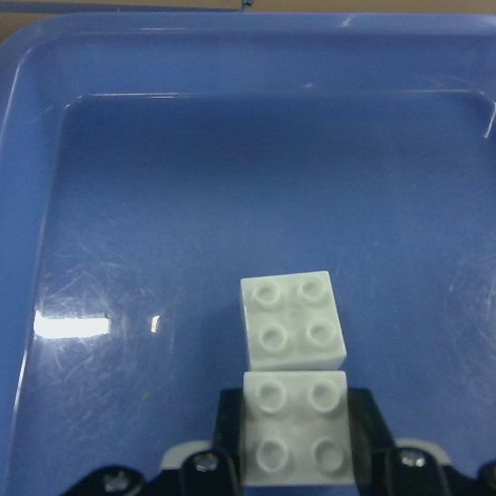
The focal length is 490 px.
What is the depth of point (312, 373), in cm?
14.9
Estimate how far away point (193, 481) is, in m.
0.10
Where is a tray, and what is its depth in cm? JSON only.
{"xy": [155, 159], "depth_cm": 22.2}
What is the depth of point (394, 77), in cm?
24.8
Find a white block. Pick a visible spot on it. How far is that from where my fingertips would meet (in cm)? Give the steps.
Where the fingertips would meet: pixel (296, 423), depth ≈ 16.0 cm
White block: pixel (293, 328), depth ≈ 16.3 cm
Forward = object depth - fingertip depth = 16.3 - 16.0 = 0.3 cm
Right of the fingertips ≈ -0.1 cm
Down from the fingertips ≈ -3.1 cm
Distance = sqrt(forward^2 + right^2 + down^2) = sqrt(0.3^2 + (-0.1)^2 + (-3.1)^2) = 3.1 cm
